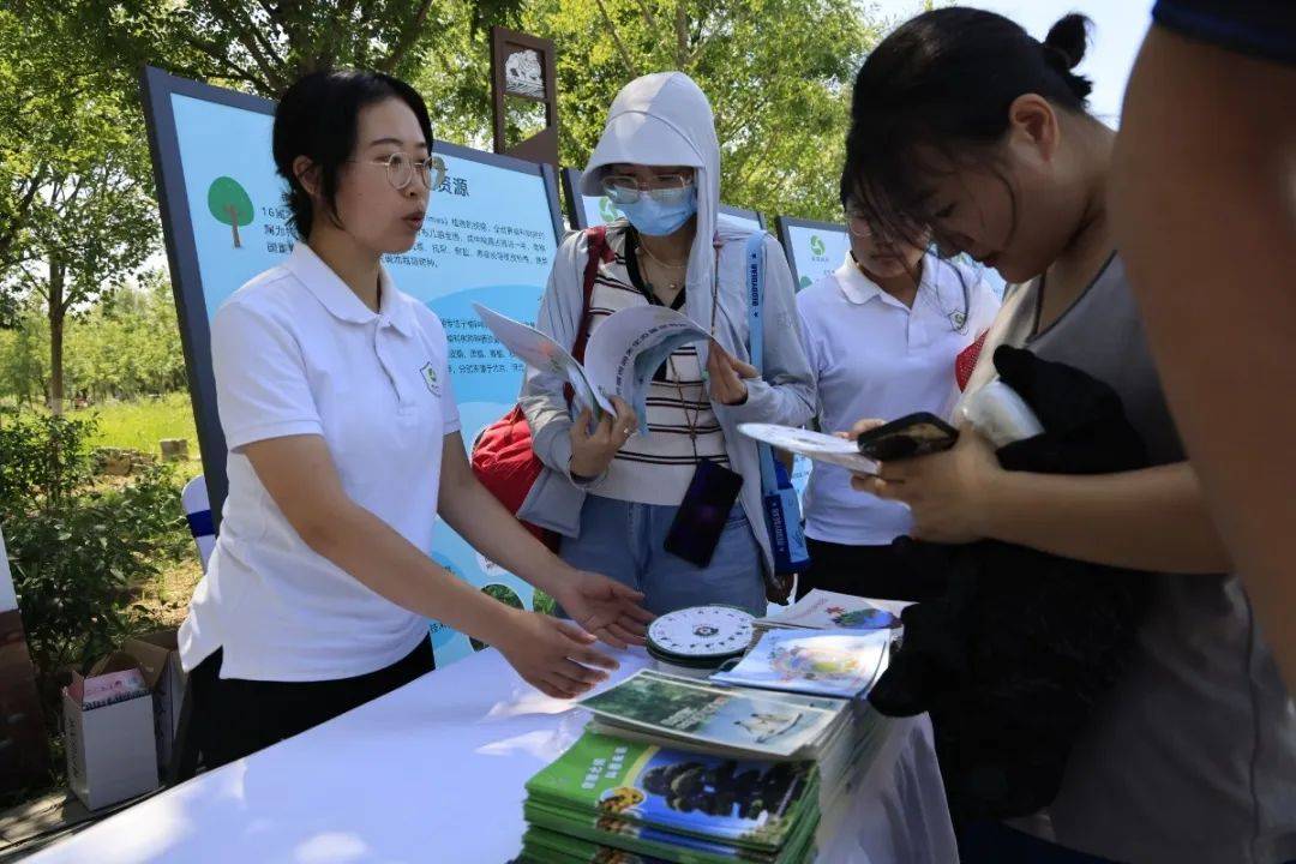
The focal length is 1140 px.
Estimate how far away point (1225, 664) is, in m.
1.01
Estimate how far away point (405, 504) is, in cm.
157.2
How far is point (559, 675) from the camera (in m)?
1.42
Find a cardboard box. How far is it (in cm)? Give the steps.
Pixel: (109, 736)
Endpoints: (107, 658), (112, 803)
Apparent size = √((112 − 107)² + (803 − 658)²) = 145 px
Physical size ≈ 33.1 cm
Distance from the camera = focal length × physical size / apparent size = 1140 × 33.1 / 145 = 260.2 cm
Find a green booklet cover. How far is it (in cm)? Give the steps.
Pixel: (679, 789)
Endpoints: (537, 773), (816, 804)
Apparent size = √((816 − 537)² + (804 − 773)²) = 281 px
Physical size ≈ 26.3 cm
Distance from the camera = focal length × physical size / apparent size = 1140 × 26.3 / 281 = 106.7 cm
